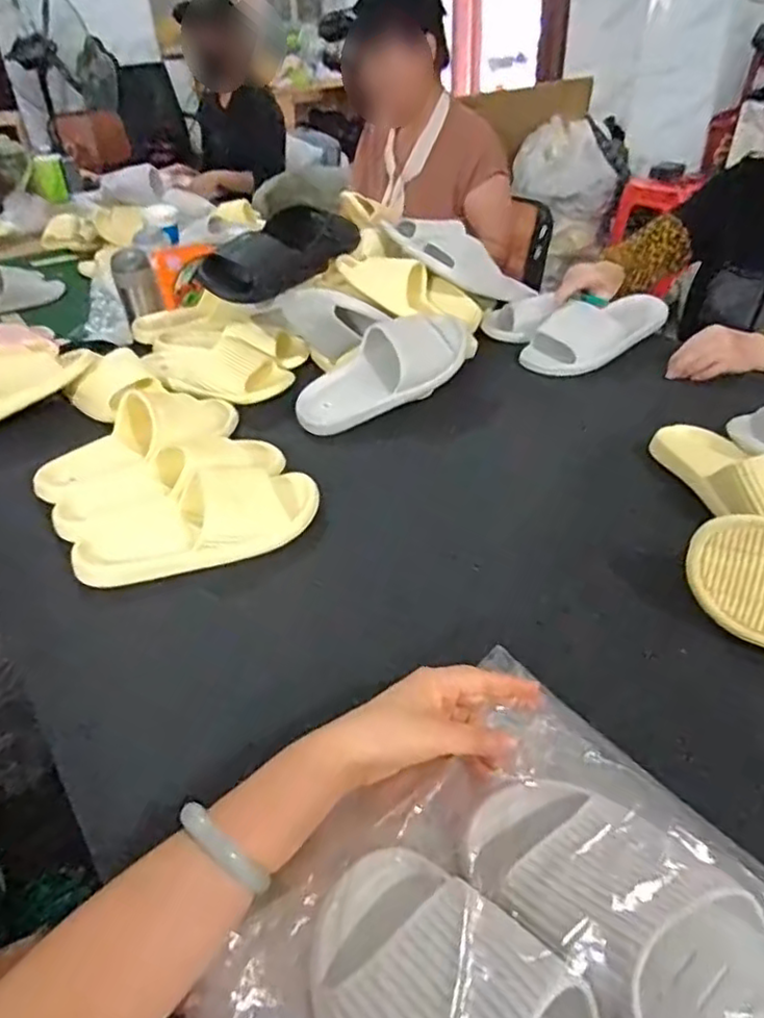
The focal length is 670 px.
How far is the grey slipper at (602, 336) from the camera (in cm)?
100.2
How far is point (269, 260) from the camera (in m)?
1.001
